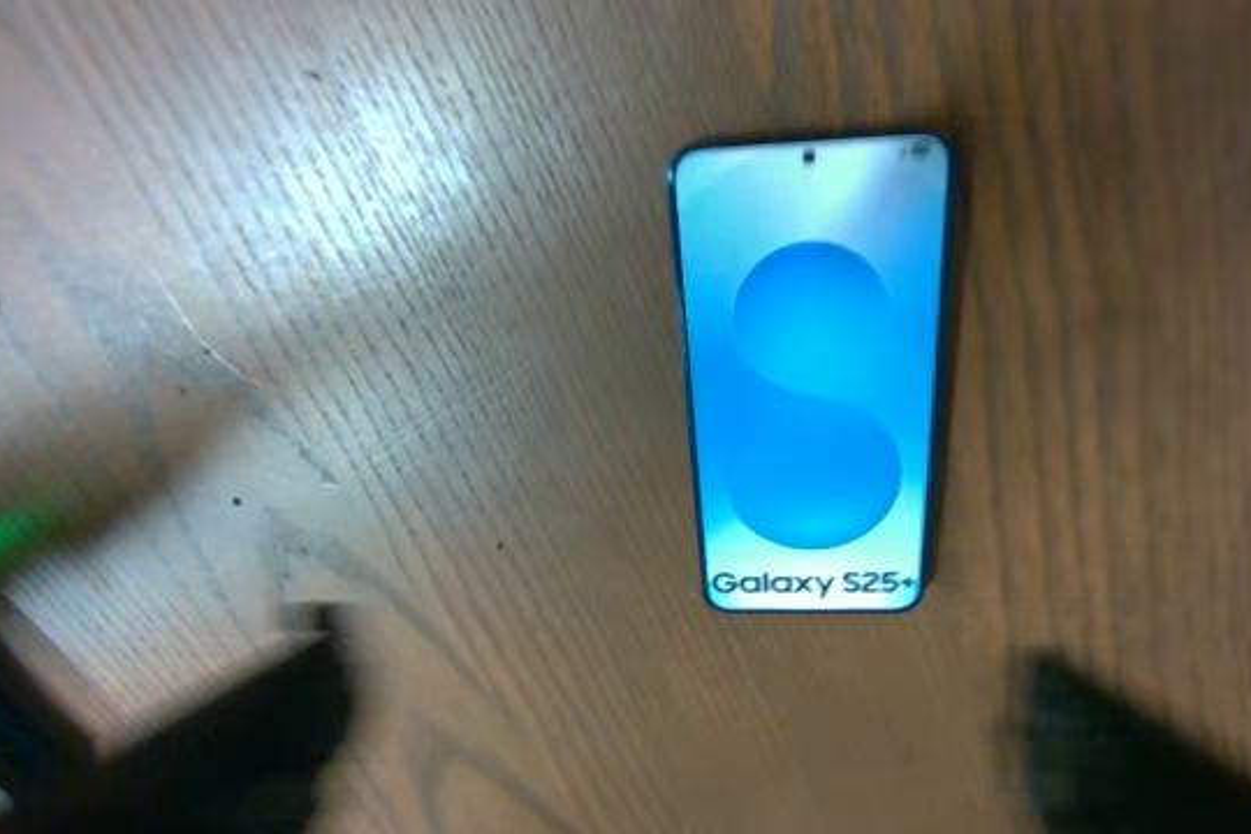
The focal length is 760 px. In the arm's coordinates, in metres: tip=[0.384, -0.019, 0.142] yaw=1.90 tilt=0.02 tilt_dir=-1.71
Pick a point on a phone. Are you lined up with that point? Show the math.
Phone: at (807, 216)
Spot straight below the gripper: (690, 327)
Offset right in the picture ≈ 0.031 m
Offset up in the picture ≈ 0.033 m
Picture right, in the arm's axes = (cos(yaw), sin(yaw)) = (cos(1.90), sin(1.90)) = (-0.323, 0.946)
Picture up, in the arm's axes = (-sin(yaw), cos(yaw)) = (-0.946, -0.323)
Move = offset right × picture right + offset up × picture up = 0.031 × (-0.323, 0.946) + 0.033 × (-0.946, -0.323) = (-0.041, 0.019) m
Target = tip + move = (0.384, -0.019) + (-0.041, 0.019) = (0.343, 0.000) m
Distance to move = √((-0.041)² + 0.019²) = 0.045 m
Lined up (within 0.02 m)? 0.045 ≥ 0.02, so no
